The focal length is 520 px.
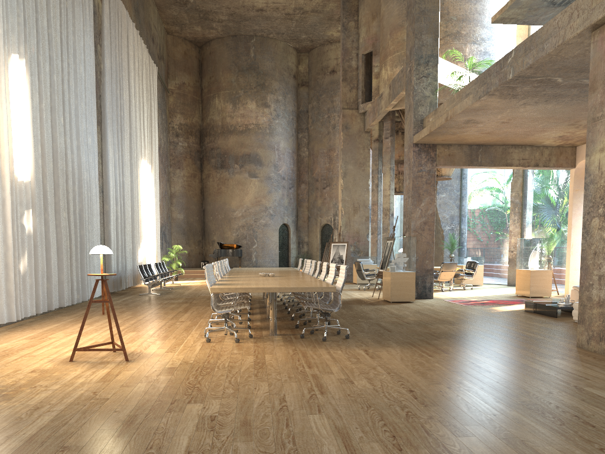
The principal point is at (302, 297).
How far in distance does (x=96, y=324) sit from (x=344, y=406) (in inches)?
234

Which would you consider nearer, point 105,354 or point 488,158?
point 105,354

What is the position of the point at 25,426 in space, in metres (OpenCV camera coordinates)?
(-1.93, 0.90, 3.63)

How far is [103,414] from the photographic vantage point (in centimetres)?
391

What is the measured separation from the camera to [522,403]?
13.7ft

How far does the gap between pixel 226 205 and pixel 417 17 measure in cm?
1508

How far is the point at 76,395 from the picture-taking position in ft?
14.5

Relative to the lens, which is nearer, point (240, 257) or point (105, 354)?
point (105, 354)

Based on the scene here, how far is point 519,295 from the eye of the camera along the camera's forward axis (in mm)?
14105

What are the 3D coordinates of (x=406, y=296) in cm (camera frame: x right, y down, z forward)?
(243, -2, 1218)

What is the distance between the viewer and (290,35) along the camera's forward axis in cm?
2502

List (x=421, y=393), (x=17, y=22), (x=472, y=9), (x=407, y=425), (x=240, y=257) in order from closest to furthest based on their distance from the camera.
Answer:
(x=407, y=425), (x=421, y=393), (x=17, y=22), (x=472, y=9), (x=240, y=257)

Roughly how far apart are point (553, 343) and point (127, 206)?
43.2ft

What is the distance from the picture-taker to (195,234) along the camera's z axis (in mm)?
26748

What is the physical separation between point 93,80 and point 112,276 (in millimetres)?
5004

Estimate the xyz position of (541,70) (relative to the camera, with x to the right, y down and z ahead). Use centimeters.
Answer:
(349, -332, 758)

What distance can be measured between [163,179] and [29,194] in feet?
50.1

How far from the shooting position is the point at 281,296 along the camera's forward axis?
13927mm

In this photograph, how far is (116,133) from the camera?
14651mm

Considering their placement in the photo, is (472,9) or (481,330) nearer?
(481,330)

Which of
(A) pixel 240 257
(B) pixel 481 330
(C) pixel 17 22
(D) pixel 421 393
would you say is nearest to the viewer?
(D) pixel 421 393

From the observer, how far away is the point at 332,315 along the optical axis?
32.1ft

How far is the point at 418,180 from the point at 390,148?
641 centimetres
